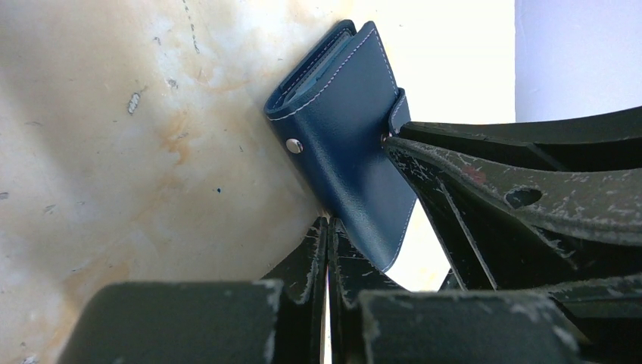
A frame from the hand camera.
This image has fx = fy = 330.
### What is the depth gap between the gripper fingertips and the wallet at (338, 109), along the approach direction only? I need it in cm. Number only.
2.5

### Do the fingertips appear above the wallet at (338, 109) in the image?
no

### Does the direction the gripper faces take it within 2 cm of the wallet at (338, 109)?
no

